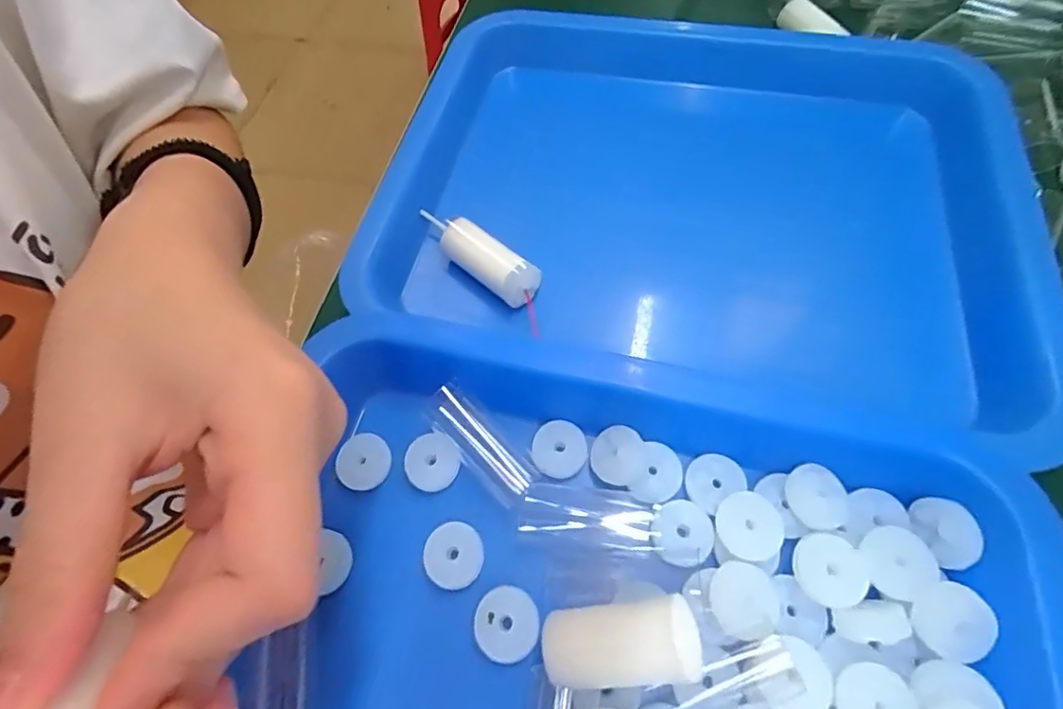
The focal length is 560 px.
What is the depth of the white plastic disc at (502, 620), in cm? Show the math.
Edges: (506, 585), (506, 665)
Real size ≈ 2.7 cm
Size in the image = 665 − 585 = 80 px
Depth = focal length × real size ÷ size in the image = 560 × 2.7 ÷ 80 = 18.9 cm
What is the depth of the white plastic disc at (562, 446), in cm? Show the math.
Edges: (559, 419), (559, 480)
Real size ≈ 2.3 cm
Size in the image = 480 − 419 = 61 px
Depth = focal length × real size ÷ size in the image = 560 × 2.3 ÷ 61 = 21.1 cm
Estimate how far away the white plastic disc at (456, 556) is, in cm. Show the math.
Edges: (453, 521), (453, 591)
Real size ≈ 2.5 cm
Size in the image = 591 − 521 = 70 px
Depth = focal length × real size ÷ size in the image = 560 × 2.5 ÷ 70 = 20.0 cm
